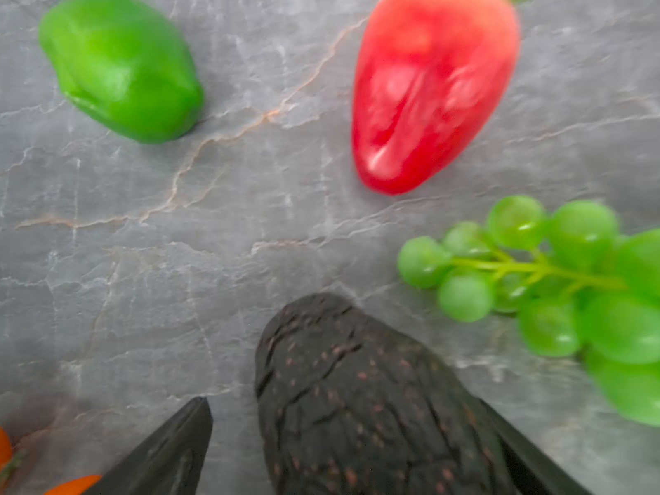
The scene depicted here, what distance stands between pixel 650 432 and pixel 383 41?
0.527 feet

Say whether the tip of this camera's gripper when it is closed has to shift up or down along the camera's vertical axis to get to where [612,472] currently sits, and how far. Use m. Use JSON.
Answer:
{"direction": "down", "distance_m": 0.021}

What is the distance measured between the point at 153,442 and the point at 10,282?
0.13 m

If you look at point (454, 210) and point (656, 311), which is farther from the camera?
point (454, 210)

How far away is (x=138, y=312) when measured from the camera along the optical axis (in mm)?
125

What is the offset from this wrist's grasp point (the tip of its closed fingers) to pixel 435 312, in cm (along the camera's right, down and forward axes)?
(4.2, -2.7, 1.9)

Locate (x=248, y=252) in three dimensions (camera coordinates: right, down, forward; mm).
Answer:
(-37, 2, 127)

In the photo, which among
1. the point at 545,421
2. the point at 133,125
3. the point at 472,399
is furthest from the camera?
the point at 133,125

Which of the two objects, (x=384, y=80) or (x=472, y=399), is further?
(x=384, y=80)

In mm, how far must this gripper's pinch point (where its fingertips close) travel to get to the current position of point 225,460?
50

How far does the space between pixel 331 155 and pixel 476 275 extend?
8.3cm

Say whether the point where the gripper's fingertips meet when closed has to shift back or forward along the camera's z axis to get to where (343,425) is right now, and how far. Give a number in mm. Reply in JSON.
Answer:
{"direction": "back", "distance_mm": 31}

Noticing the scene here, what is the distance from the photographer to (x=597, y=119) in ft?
0.42

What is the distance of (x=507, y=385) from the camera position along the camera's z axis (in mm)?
103

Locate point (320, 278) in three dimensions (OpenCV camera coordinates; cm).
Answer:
(-0.4, 1.3, 12.1)

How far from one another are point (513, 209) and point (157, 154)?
0.17 metres

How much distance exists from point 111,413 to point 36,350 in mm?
46

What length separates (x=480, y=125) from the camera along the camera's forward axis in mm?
103

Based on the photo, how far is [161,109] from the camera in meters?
0.12

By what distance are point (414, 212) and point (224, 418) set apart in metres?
0.11

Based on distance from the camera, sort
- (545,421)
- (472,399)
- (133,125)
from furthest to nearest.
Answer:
(133,125), (545,421), (472,399)

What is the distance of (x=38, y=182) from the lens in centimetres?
14.9

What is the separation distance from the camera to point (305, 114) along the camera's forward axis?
14.4cm

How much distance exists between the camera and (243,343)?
0.384 feet

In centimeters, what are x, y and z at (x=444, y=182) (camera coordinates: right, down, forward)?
(5.3, -2.8, 12.7)

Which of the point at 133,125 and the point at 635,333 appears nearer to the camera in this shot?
the point at 635,333

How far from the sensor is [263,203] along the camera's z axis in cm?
13.3
